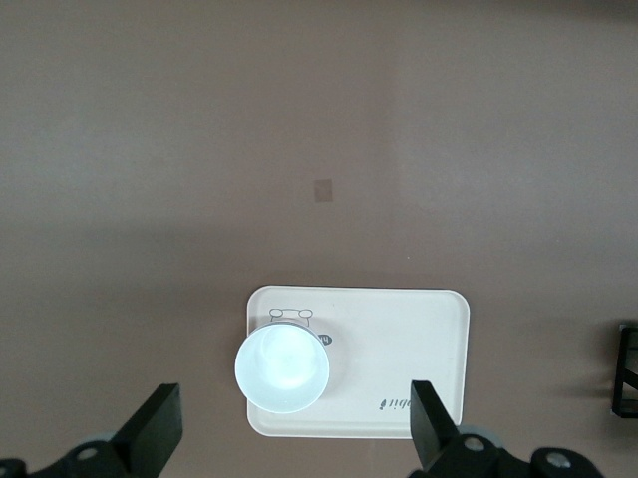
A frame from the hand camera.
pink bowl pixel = no pink bowl in view
bowl pixel = [281, 367]
